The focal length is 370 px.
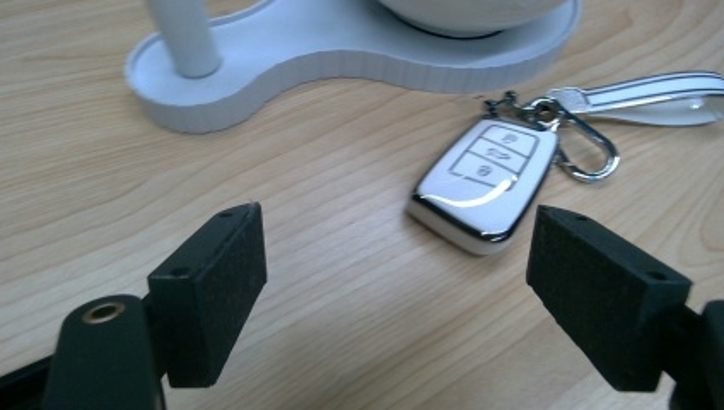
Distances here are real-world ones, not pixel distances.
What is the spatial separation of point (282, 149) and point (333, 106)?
0.110 feet

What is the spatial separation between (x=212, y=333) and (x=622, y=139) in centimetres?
19.4

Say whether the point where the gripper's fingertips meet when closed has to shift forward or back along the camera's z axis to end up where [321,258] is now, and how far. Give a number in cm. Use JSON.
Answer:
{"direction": "forward", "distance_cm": 2.1}

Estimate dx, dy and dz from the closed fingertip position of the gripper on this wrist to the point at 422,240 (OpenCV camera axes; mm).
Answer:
(13, 6, 28)

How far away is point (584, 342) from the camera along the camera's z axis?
2.92 inches

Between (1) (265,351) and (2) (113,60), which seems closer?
(1) (265,351)

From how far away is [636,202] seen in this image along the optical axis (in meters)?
0.157

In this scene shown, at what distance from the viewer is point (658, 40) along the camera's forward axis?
0.717ft

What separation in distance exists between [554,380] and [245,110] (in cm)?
15.6

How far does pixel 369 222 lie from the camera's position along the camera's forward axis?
0.471ft

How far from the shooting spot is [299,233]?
0.457ft

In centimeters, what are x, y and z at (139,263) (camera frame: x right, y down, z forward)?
(-7.8, 2.1, 12.9)

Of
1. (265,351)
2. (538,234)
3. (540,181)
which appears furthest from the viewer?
(540,181)

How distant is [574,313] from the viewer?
7.7 cm

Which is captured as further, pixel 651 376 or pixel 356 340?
pixel 356 340

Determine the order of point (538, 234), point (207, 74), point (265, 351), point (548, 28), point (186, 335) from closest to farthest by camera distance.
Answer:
1. point (186, 335)
2. point (538, 234)
3. point (265, 351)
4. point (207, 74)
5. point (548, 28)

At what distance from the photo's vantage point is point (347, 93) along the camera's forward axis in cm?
17.9

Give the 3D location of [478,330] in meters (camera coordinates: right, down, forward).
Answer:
(0.040, 0.042, 0.125)

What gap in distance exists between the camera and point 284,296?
0.417 feet

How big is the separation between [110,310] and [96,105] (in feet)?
0.470

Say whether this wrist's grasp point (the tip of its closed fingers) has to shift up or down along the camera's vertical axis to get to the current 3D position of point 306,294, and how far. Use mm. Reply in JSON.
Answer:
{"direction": "down", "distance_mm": 23}

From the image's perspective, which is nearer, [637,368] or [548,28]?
[637,368]

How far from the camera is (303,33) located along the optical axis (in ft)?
0.583

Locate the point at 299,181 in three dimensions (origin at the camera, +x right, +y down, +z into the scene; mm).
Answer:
(-25, -10, 151)

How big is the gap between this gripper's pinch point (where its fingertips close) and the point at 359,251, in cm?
2.8

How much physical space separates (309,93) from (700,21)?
251mm

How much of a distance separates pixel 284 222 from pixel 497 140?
91mm
